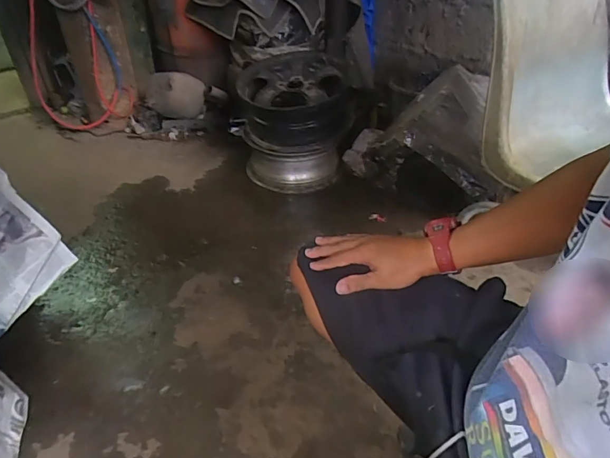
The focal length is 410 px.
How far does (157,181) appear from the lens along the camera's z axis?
1563 millimetres

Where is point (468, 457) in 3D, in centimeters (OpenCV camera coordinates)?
(16.4, 22.9, 43.4)

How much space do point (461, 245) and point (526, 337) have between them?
0.207 metres

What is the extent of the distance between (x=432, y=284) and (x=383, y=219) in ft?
2.396

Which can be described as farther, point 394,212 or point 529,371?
point 394,212

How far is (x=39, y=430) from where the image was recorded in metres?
0.814

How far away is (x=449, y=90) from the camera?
3.622 feet

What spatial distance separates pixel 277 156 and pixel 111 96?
95.2 cm

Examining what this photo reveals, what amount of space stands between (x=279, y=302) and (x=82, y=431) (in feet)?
1.655

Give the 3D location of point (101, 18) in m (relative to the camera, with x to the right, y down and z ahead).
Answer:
(-0.869, -0.896, 1.665)

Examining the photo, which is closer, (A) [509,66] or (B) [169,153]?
(A) [509,66]

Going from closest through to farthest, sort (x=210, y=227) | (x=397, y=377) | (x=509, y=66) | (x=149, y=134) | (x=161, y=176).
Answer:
(x=397, y=377)
(x=509, y=66)
(x=210, y=227)
(x=161, y=176)
(x=149, y=134)

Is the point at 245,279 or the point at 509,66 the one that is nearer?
the point at 509,66

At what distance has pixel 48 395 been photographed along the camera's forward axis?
871 mm

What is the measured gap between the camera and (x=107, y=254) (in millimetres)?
1219

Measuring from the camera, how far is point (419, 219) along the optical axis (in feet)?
4.312

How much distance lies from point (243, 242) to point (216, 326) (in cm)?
33.8

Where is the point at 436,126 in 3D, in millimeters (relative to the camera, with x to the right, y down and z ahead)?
(345, -275, 1096)

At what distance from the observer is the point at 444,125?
43.23 inches

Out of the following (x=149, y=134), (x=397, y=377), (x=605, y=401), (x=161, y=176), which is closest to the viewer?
(x=605, y=401)

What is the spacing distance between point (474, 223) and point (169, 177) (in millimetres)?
1339

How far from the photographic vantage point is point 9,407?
65.2 centimetres

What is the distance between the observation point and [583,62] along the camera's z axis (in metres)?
0.893
